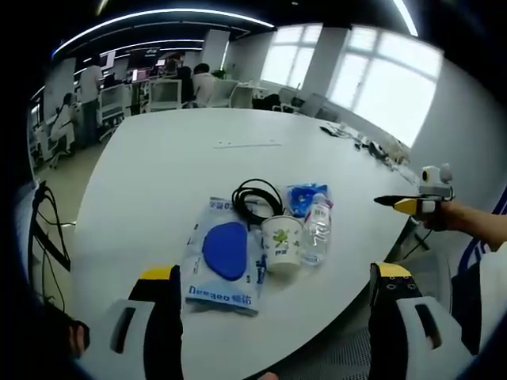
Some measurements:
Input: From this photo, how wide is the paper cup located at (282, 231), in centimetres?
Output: Around 5.9 cm.
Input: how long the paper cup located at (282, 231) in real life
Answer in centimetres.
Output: Around 9.5 cm.
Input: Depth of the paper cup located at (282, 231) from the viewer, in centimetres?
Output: Around 26.0 cm.
